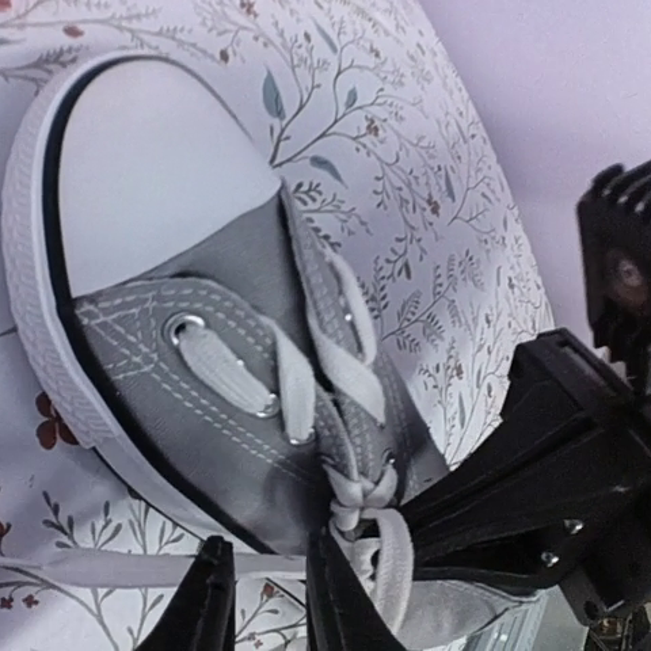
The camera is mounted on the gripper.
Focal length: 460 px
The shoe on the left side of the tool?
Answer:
yes
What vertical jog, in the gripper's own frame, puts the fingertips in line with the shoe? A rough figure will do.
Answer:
It's 39 mm up.
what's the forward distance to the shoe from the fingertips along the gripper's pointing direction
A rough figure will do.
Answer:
28 mm.
